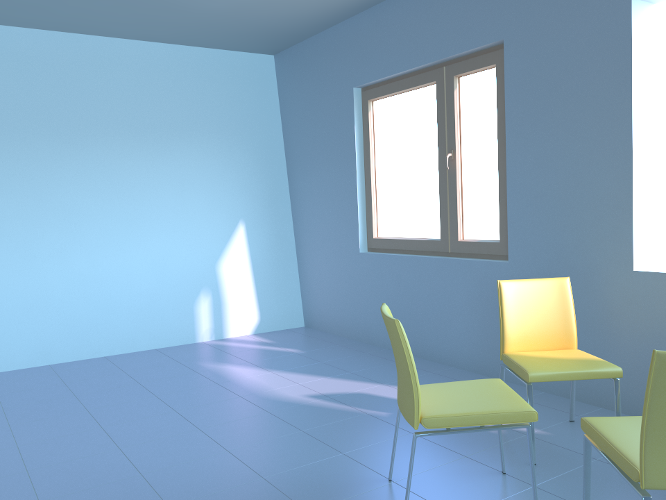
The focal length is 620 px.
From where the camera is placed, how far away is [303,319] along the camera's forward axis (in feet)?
18.4

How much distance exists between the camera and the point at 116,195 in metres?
4.82

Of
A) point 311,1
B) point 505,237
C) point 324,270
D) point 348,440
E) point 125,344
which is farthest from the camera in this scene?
point 324,270

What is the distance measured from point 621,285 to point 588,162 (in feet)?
2.07

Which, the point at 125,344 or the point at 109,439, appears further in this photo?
the point at 125,344

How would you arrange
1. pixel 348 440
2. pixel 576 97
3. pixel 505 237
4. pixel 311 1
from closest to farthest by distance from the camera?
pixel 348 440 < pixel 576 97 < pixel 505 237 < pixel 311 1

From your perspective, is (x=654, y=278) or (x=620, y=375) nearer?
(x=620, y=375)

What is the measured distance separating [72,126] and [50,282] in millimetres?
1198

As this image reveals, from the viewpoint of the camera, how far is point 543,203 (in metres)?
3.33

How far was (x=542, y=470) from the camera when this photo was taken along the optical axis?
244 centimetres

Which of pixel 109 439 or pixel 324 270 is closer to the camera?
pixel 109 439

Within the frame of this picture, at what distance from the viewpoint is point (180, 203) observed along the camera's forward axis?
509 centimetres

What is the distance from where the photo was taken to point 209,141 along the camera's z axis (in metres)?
5.29

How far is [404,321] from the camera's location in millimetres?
4406

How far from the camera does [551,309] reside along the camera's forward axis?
2.87m

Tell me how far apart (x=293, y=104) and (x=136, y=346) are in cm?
247

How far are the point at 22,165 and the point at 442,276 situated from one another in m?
3.11

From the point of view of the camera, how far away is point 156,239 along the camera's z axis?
496 cm

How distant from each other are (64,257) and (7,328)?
2.07 feet

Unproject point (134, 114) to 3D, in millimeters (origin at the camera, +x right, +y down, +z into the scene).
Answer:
(-1602, -1087, 4960)

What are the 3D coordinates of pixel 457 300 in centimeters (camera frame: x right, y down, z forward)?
(80, 32, 394)

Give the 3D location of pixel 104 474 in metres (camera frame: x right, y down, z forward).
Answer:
(-0.96, 0.94, 2.57)

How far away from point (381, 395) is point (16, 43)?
3.66 meters
